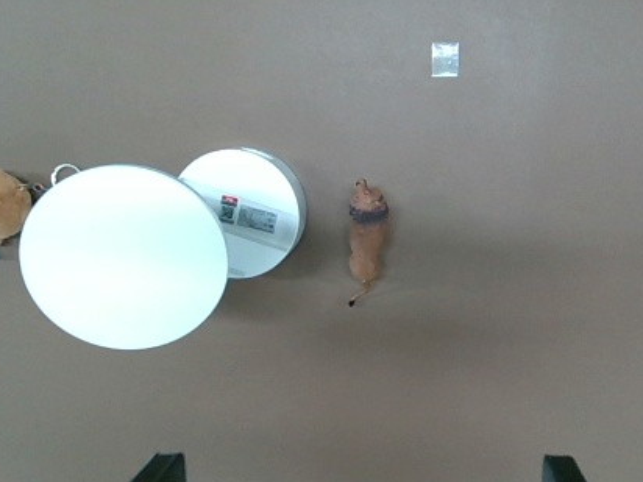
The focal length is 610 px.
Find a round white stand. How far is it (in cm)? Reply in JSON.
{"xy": [124, 248], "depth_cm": 36.0}
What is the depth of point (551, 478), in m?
0.139
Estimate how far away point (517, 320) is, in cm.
58.7
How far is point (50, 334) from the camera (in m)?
0.600
